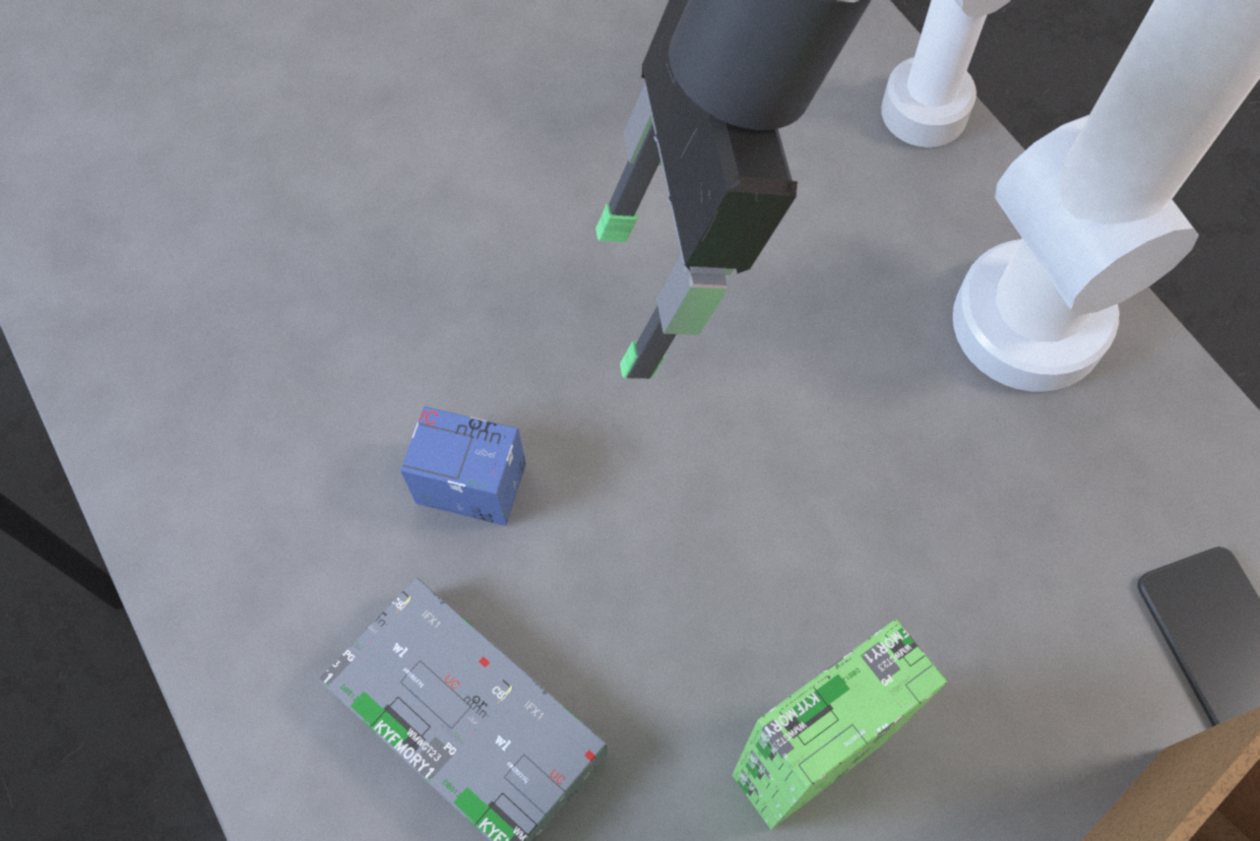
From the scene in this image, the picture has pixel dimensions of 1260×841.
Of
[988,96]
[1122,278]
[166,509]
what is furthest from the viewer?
[988,96]

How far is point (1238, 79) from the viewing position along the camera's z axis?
23.96 inches

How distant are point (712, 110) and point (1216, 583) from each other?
547 mm

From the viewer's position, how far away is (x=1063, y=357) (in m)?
0.848

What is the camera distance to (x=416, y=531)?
835mm

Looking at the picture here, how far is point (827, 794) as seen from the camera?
0.762 meters

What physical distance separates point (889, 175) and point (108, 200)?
0.608 meters

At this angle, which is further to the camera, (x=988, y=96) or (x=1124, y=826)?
(x=988, y=96)

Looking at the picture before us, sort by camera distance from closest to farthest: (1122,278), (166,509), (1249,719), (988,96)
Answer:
1. (1249,719)
2. (1122,278)
3. (166,509)
4. (988,96)

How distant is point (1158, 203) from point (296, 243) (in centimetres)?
60.3

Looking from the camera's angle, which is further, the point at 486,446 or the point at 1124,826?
the point at 486,446

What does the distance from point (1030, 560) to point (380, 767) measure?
0.448 meters

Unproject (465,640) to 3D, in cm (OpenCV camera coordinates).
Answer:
(-10.3, 13.8, 76.5)

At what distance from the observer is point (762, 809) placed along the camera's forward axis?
0.739m

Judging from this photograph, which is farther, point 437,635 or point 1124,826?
point 437,635

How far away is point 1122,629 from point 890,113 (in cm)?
42.4

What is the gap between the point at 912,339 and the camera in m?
0.894

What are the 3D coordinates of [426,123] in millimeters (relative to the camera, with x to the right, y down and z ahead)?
(-163, -237, 978)

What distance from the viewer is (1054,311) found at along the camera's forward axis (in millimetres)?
815

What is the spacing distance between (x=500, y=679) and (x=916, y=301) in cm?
41.3

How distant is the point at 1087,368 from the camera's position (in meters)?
0.856

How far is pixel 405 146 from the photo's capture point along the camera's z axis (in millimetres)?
969

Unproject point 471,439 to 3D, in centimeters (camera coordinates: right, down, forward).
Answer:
(-10.3, 1.2, 79.5)
